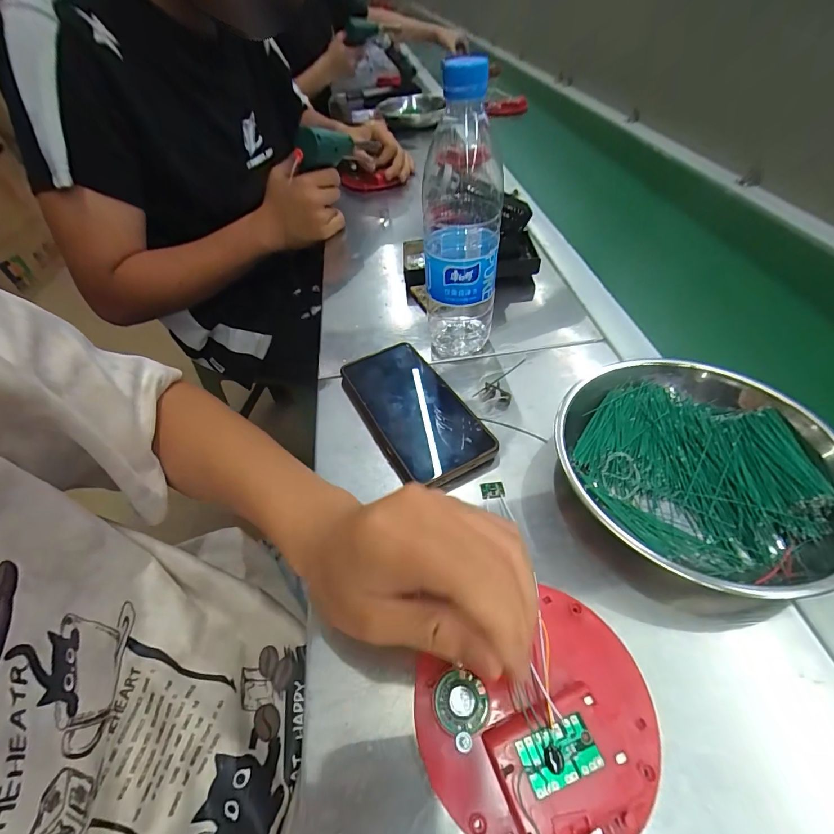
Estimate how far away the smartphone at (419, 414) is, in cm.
35.4
